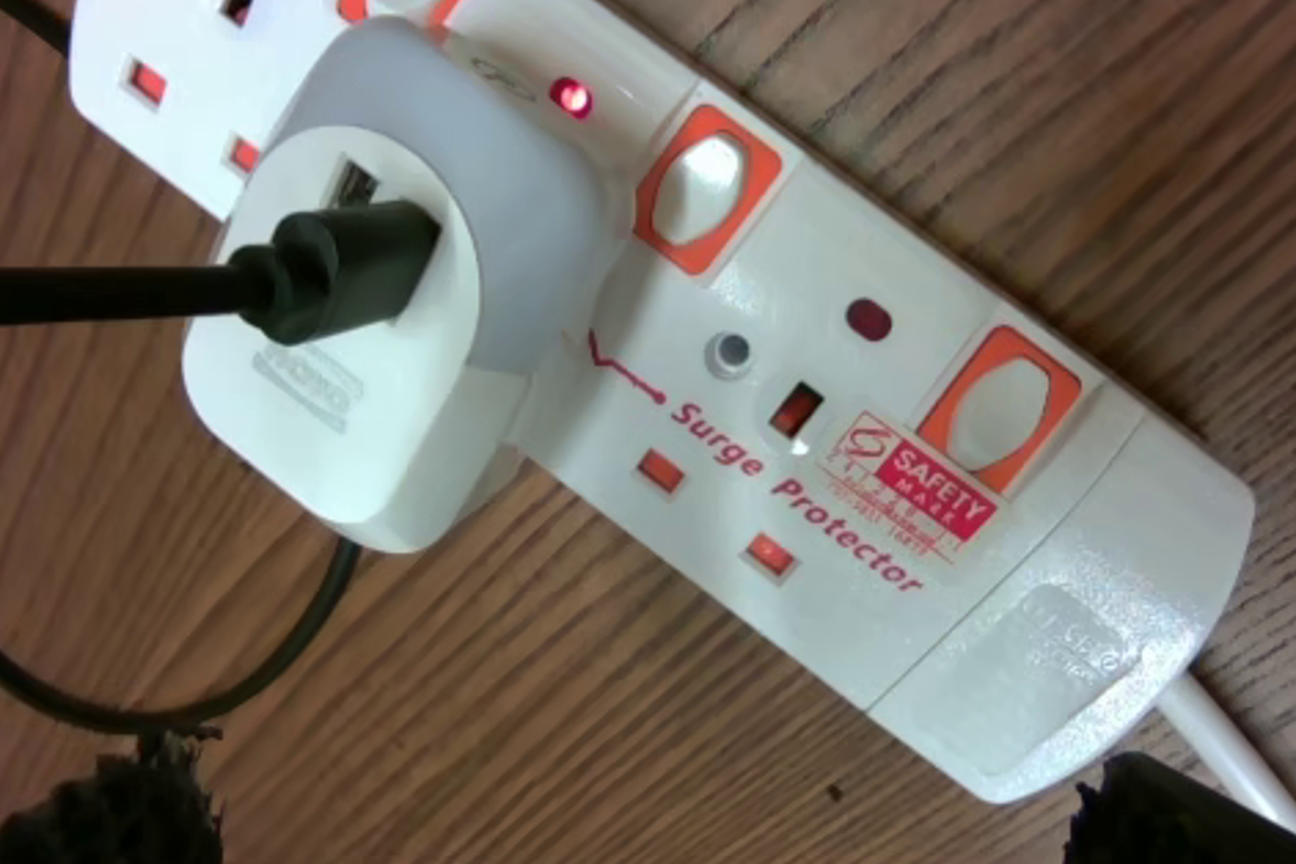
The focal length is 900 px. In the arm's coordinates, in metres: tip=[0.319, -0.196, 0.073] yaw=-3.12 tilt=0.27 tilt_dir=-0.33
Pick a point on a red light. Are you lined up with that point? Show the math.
Red light: pixel (570, 94)
Where the gripper would land: (751, 573)
Offset right in the image ≈ -0.029 m
Offset up in the image ≈ 0.073 m
Image right, in the arm's axes = (cos(yaw), sin(yaw)) = (cos(-3.12), sin(-3.12)) = (-1.000, -0.022)
Image up, in the arm's axes = (-sin(yaw), cos(yaw)) = (0.022, -1.000)
Move = offset right × image right + offset up × image up = -0.029 × (-1.000, -0.022) + 0.073 × (0.022, -1.000) = (0.031, -0.072) m
New position = tip + move = (0.319, -0.196) + (0.031, -0.072) = (0.350, -0.268) m
Length of the move = √(0.031² + (-0.072)²) = 0.078 m
Lined up (within 0.02 m)? 0.078 ≥ 0.02, so no
